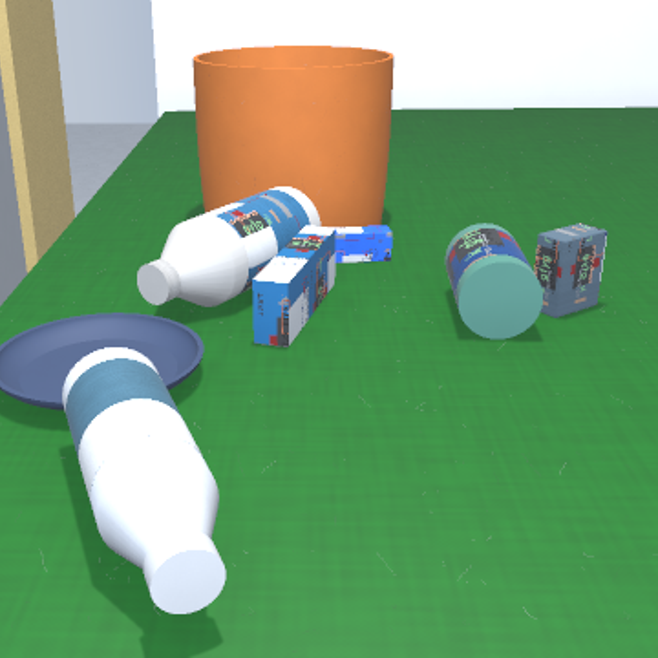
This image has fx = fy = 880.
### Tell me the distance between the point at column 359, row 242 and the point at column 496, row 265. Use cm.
18.5

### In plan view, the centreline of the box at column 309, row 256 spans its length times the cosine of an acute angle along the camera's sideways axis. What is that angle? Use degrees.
75

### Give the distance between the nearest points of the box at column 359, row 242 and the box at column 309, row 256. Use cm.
4.5

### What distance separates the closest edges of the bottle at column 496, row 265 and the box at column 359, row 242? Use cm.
6.1

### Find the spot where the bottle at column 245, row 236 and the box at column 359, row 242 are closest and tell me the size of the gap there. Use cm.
1.2

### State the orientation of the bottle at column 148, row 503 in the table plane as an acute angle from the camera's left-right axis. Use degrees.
67

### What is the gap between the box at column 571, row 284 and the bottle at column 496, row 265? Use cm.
0.5

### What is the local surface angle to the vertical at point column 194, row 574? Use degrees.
0

